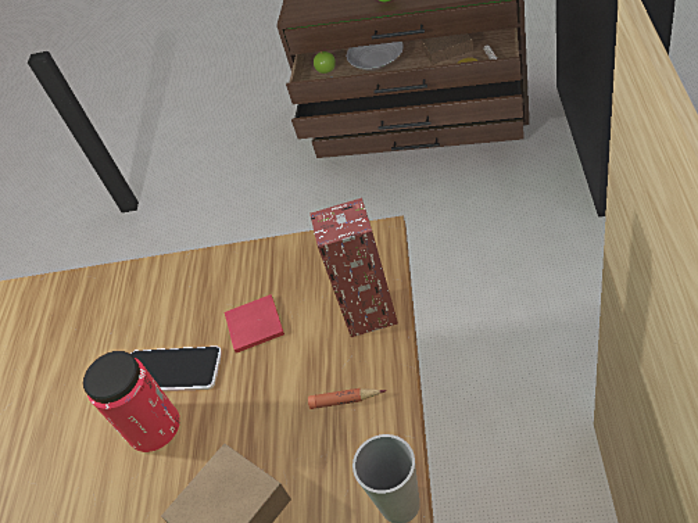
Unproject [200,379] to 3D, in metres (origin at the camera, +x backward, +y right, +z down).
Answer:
(-1.114, -0.215, 0.171)

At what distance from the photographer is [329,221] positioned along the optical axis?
0.990 meters

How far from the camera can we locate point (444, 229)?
91.32 inches

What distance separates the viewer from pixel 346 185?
253.8 centimetres

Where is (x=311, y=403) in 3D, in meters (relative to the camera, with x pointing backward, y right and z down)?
(-1.039, -0.051, 0.192)

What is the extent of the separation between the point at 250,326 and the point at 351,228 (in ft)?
0.905

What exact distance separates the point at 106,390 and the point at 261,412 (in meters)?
0.215

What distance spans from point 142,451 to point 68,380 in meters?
0.202

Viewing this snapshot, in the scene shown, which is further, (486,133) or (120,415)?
(486,133)

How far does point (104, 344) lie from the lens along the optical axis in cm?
120.8

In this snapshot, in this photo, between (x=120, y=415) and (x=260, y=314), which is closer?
(x=120, y=415)

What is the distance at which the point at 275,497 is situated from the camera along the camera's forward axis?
93.8cm

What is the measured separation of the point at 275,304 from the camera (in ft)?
3.895

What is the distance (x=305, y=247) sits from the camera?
4.107 ft

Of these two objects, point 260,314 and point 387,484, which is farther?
point 260,314

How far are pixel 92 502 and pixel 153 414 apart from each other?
151 millimetres

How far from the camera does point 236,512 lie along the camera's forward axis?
0.922 meters

